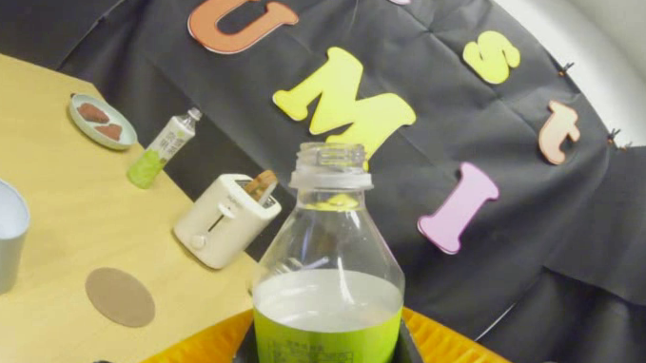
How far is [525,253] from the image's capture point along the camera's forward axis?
82.1 centimetres

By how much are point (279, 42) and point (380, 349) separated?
921 mm

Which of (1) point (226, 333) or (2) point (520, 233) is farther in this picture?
(2) point (520, 233)

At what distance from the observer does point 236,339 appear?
10.8 centimetres

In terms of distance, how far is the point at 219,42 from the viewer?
80.5 cm

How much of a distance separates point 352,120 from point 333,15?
412mm

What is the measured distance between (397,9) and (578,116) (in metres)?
0.84

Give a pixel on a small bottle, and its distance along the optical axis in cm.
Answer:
[163, 148], 57.7 cm

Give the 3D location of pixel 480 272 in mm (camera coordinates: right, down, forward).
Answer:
(490, 322, 822)

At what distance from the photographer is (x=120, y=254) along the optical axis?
39.1 centimetres

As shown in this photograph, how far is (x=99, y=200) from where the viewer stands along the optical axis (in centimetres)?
45.3

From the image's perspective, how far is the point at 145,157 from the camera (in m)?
0.59

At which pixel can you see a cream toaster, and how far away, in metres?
(225,219), 0.538 metres

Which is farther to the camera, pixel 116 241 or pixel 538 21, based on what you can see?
pixel 538 21

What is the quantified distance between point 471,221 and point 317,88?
2.084ft

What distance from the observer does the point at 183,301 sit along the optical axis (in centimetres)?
41.9

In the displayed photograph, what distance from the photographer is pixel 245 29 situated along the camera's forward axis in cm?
81.2

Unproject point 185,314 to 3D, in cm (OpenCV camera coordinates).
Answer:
(-21.2, 23.2, 39.5)

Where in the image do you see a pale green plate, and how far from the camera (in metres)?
(101, 122), 0.632 metres

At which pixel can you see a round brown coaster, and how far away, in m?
[120,296], 0.311 m

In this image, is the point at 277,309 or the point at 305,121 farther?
the point at 305,121
